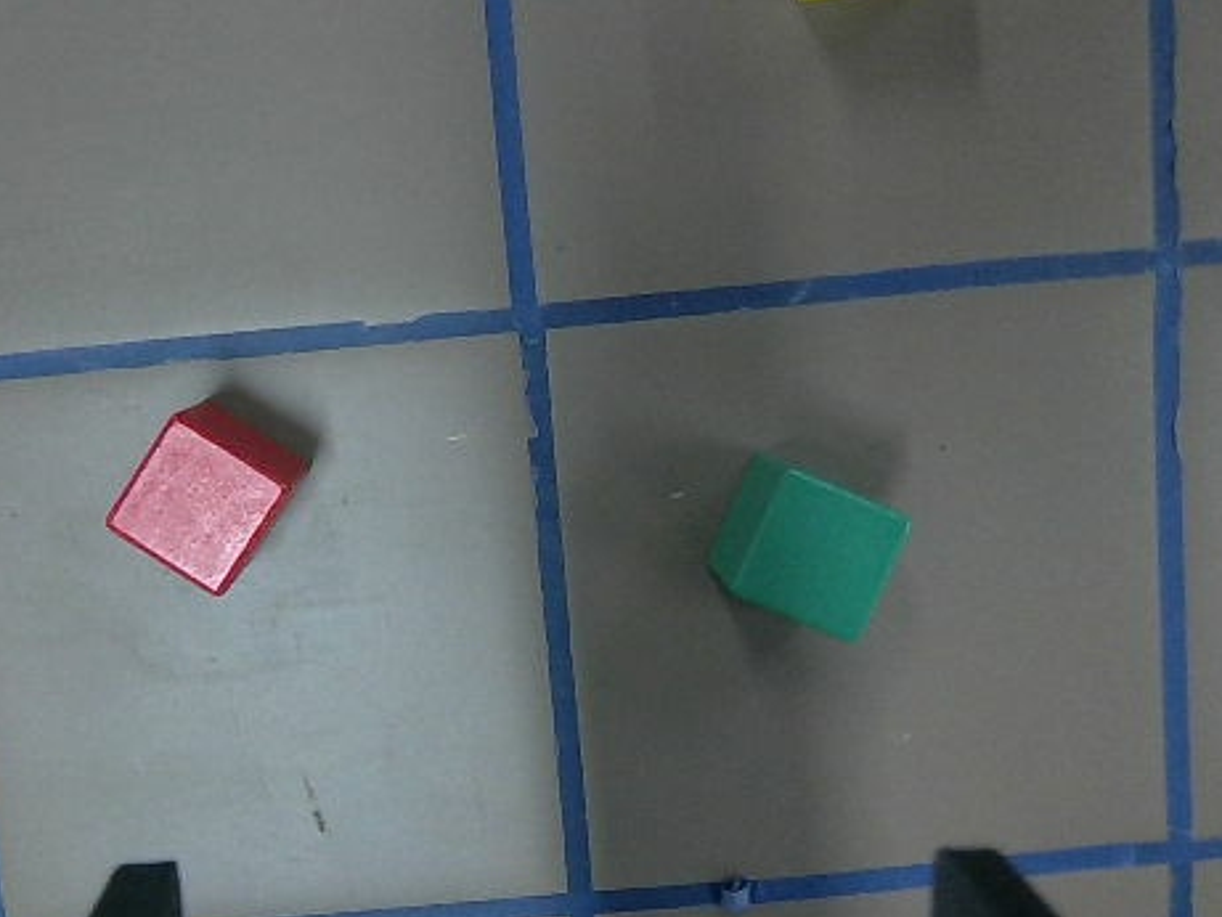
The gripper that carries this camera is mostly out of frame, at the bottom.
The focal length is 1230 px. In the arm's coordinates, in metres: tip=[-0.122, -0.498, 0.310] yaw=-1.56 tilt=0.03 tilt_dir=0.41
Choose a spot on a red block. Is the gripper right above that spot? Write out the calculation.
Red block: at (213, 488)
Where the gripper would land: (501, 520)
Offset right in the image ≈ -0.102 m
Offset up in the image ≈ 0.020 m
Image right, in the arm's axes = (cos(yaw), sin(yaw)) = (cos(-1.56), sin(-1.56)) = (0.011, -1.000)
Image up, in the arm's axes = (-sin(yaw), cos(yaw)) = (1.000, 0.011)
Move = offset right × image right + offset up × image up = -0.102 × (0.011, -1.000) + 0.020 × (1.000, 0.011) = (0.019, 0.102) m
New position = tip + move = (-0.122, -0.498) + (0.019, 0.102) = (-0.103, -0.396) m
Length of the move = √(0.019² + 0.102²) = 0.104 m
Lined up (within 0.02 m)? 0.104 ≥ 0.02, so no
